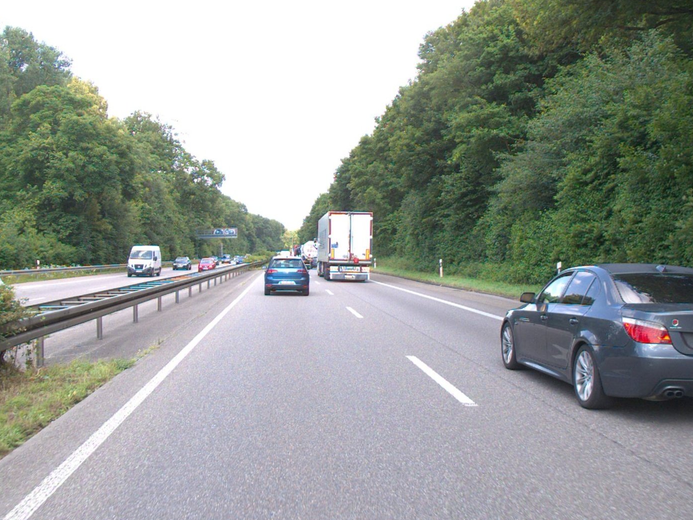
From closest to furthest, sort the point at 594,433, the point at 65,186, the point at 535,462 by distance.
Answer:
the point at 535,462 → the point at 594,433 → the point at 65,186

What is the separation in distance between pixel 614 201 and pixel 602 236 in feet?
4.23

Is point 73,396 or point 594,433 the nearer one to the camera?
point 594,433

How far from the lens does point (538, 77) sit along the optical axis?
157ft

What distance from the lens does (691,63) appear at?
89.7 feet

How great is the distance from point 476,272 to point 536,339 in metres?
36.0

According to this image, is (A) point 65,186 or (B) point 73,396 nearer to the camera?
(B) point 73,396

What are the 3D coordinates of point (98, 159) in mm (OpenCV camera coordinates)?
(-21239, -8164, 68099)

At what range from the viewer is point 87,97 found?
253 ft

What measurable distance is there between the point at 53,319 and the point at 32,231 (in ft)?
168

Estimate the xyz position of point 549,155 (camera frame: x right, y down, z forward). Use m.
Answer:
(9.01, -4.41, 36.50)

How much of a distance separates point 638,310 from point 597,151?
2445cm

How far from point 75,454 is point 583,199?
27.8 meters

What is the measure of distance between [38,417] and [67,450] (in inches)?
42.5

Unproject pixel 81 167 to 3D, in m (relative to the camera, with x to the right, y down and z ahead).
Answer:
(-23.02, -7.62, 69.11)

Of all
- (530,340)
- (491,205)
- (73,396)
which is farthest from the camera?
(491,205)

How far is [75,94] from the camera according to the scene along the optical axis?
77248 mm

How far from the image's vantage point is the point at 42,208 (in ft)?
229

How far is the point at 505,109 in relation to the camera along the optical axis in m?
46.0

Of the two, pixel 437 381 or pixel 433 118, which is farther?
pixel 433 118

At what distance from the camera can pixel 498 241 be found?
43.8 m

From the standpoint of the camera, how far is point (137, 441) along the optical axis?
21.3ft

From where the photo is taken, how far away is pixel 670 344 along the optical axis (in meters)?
7.11
